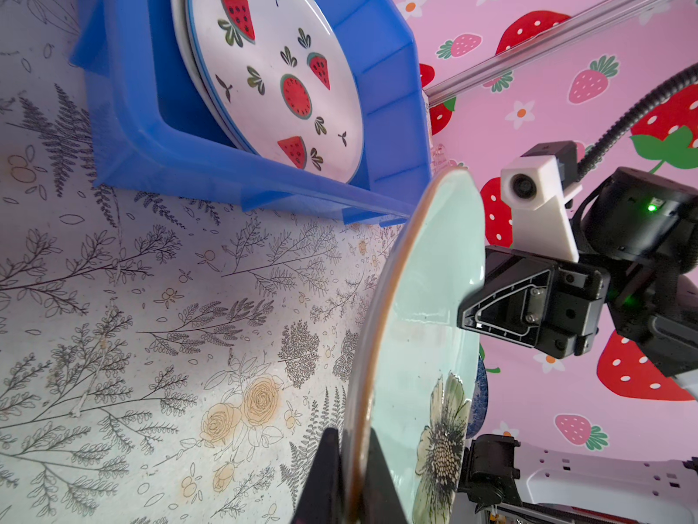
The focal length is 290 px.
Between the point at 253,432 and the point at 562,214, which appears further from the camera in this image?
the point at 253,432

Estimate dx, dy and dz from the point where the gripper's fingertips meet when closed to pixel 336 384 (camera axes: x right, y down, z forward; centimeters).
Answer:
(-1.5, 8.2, 25.3)

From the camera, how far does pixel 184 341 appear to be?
0.701 feet

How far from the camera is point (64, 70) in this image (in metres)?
0.180

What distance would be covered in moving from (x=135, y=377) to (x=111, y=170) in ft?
0.391

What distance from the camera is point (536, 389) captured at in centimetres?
70.1

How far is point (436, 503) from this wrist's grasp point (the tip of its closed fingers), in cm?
13.6

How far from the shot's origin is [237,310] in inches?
9.91

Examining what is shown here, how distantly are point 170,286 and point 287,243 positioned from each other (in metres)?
0.121

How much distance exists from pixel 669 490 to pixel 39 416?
0.613 m

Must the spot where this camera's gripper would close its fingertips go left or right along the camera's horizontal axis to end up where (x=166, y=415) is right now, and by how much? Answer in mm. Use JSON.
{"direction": "left", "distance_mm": 125}

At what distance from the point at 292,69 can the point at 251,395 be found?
0.296m

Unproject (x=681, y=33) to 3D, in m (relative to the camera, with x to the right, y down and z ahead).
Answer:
(0.631, -0.404, 0.575)

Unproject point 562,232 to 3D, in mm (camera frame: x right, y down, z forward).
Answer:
(165, -21, 226)

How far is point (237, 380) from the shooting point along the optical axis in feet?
0.797

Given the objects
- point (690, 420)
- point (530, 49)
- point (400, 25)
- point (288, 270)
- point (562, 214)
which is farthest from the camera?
point (530, 49)

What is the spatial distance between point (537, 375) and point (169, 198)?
82.1cm

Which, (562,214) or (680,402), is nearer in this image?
(562,214)

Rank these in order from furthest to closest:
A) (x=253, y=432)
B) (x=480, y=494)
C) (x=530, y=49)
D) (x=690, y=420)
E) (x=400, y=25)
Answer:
(x=530, y=49), (x=690, y=420), (x=480, y=494), (x=400, y=25), (x=253, y=432)

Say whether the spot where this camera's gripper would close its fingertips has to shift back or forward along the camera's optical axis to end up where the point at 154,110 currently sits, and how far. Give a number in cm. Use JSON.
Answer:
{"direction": "forward", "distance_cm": 3.1}

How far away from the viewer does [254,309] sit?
26.6 cm

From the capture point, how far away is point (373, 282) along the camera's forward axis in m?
0.443

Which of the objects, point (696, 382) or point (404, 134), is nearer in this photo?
point (696, 382)

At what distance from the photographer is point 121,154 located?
0.143 metres

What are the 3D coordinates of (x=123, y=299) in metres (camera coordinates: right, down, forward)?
(-0.144, 0.023, 0.187)

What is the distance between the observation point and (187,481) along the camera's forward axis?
20.2 cm
